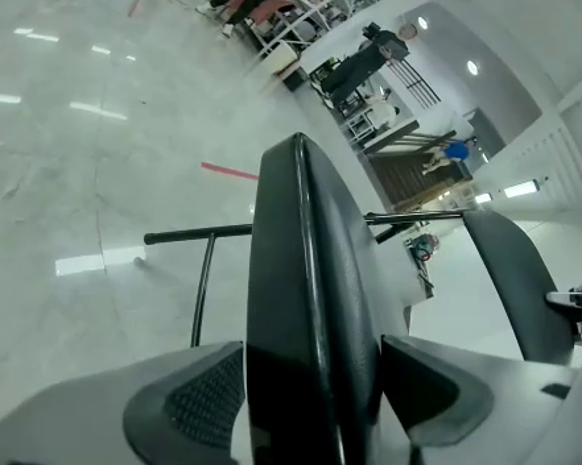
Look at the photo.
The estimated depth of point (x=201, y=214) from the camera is 0.62 meters.
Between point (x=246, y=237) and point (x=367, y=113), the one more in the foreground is point (x=246, y=237).
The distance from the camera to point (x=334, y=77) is 2.37 meters.
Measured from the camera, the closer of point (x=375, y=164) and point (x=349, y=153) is point (x=349, y=153).
